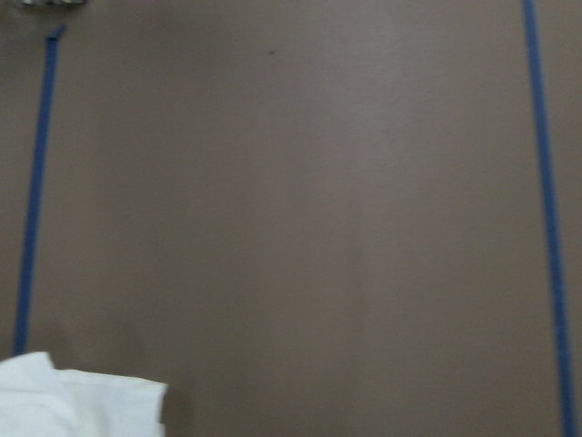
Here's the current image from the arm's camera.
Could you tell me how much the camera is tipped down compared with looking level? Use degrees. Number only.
79

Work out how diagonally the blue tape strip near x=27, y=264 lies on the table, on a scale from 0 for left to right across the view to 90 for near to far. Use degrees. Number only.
90

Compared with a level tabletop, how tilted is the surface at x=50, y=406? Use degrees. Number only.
1

